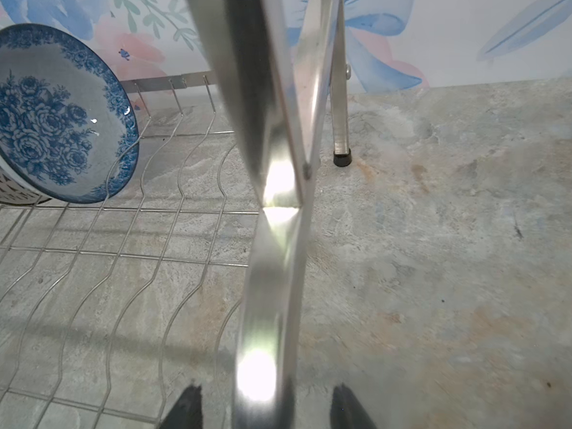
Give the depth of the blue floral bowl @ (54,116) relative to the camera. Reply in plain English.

Roughly 24.7 cm from the viewpoint.

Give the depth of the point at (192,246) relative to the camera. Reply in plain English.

Roughly 27.7 cm from the viewpoint.

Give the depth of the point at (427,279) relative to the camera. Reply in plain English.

Roughly 22.6 cm from the viewpoint.

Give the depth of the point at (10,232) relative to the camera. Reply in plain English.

Roughly 32.0 cm from the viewpoint.

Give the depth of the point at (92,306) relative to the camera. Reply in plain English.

Roughly 25.9 cm from the viewpoint.

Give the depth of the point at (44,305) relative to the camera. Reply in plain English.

Roughly 26.7 cm from the viewpoint.

